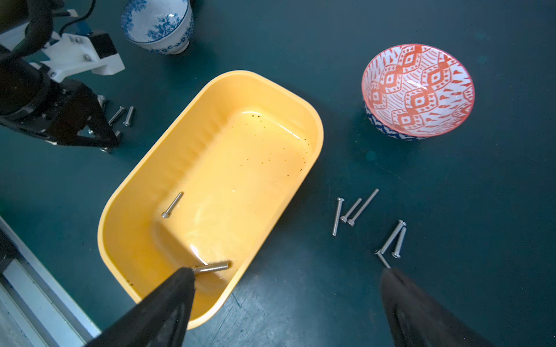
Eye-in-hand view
[request] Could you work out the full three-part move from my fingertips to the orange-patterned bowl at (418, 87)?
[reply] 0.179 m right / 0.064 m up / 0.219 m forward
[request] How big is the sideways gap from the hand to the thin screw at (350, 221), and which way?
[reply] 0.081 m right
[request] What is the depth gap between the gripper fingertips and the thin screw at (350, 221), along the approach direction only?
[reply] Roughly 0.124 m
